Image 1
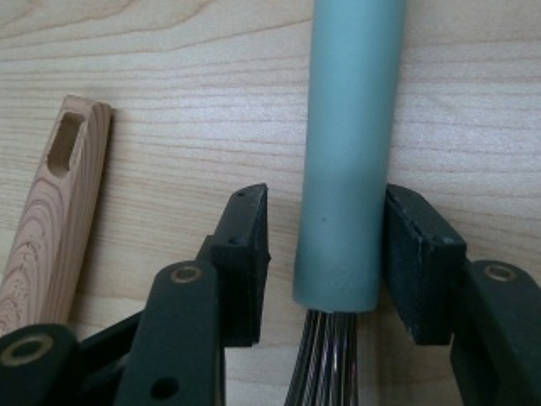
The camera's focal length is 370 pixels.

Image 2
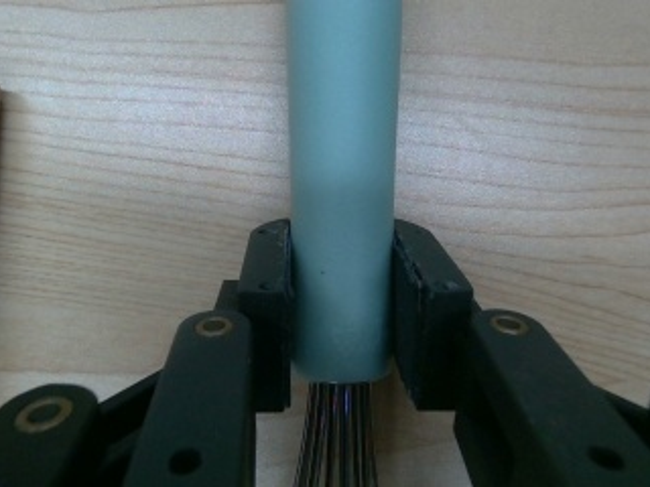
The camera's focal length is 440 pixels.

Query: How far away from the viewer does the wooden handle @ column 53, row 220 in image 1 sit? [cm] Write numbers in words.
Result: thirteen centimetres
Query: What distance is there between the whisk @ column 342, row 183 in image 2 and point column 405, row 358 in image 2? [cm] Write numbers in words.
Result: three centimetres
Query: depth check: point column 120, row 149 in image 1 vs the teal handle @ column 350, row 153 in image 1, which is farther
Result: point column 120, row 149 in image 1
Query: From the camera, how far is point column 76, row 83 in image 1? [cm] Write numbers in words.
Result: fifteen centimetres
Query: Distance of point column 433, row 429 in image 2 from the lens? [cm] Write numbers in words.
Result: twelve centimetres
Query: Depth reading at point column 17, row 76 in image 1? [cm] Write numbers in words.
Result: sixteen centimetres
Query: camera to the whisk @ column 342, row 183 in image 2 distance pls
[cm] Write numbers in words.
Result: eight centimetres
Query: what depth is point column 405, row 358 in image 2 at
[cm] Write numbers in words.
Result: eight centimetres
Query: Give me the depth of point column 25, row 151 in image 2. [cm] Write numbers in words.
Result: eleven centimetres
